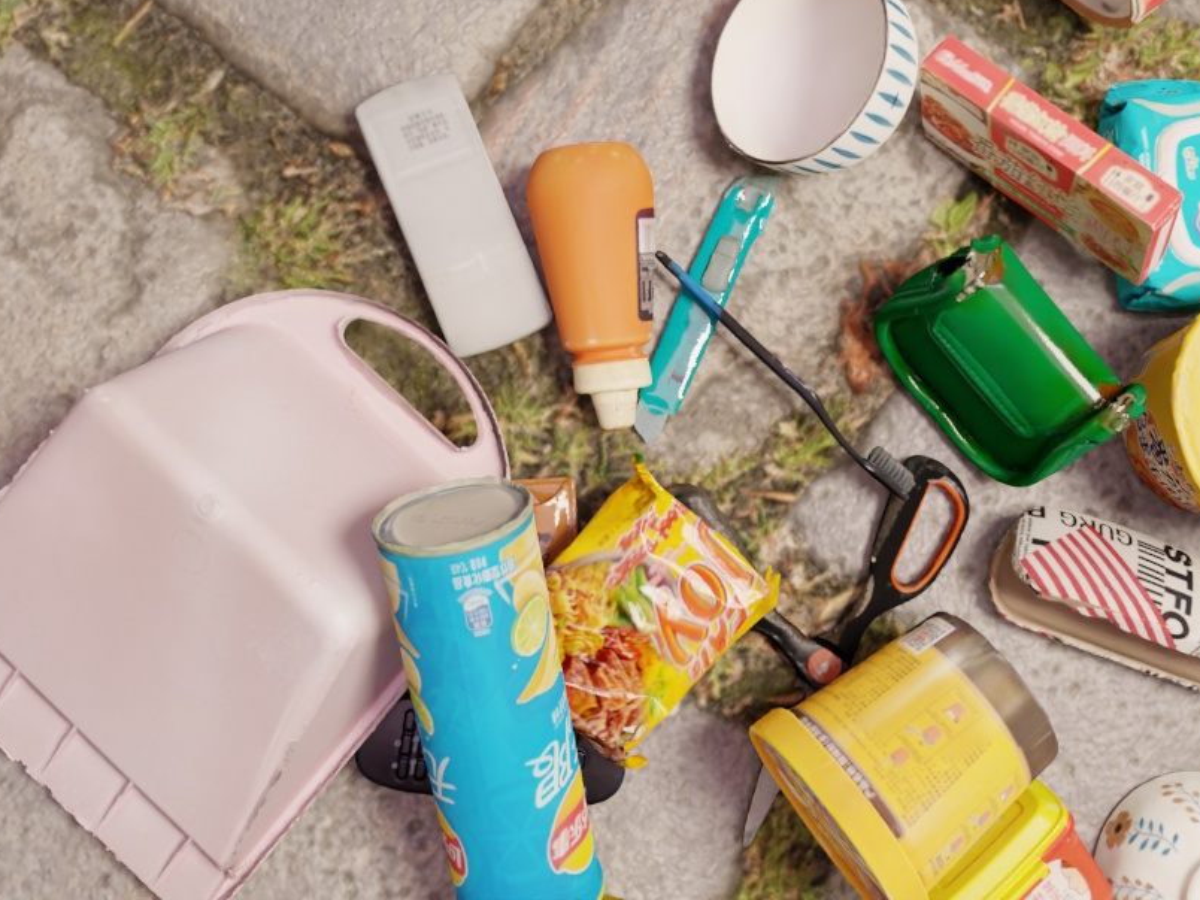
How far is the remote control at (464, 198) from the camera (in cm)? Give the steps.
Edge pixels: (400, 83), (507, 345)
True size across the line of sight ≈ 15.1 cm
Size in the image = sqrt((507 - 400)^2 + (345 - 83)^2) = 283 px
Focal length ≈ 1370 px
Distance from the camera = focal length * true size / size in the image = 1370 * 15.1 / 283 = 73.1 cm
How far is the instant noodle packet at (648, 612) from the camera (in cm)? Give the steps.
Edge pixels: (732, 542), (574, 728)
True size across the line of sight ≈ 12.2 cm
Size in the image = sqrt((732 - 574)^2 + (728 - 542)^2) = 244 px
Distance from the camera = focal length * true size / size in the image = 1370 * 12.2 / 244 = 68.5 cm
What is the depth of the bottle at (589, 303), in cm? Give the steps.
Edge pixels: (603, 141), (603, 429)
True size across the line of sight ≈ 15.1 cm
Size in the image = 429 - 141 = 288 px
Distance from the camera = focal length * true size / size in the image = 1370 * 15.1 / 288 = 71.8 cm
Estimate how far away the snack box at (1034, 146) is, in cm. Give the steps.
Edge pixels: (919, 73), (1166, 245)
True size across the line of sight ≈ 16.0 cm
Size in the image = sqrt((1166 - 919)^2 + (245 - 73)^2) = 301 px
Distance from the camera = focal length * true size / size in the image = 1370 * 16.0 / 301 = 72.8 cm
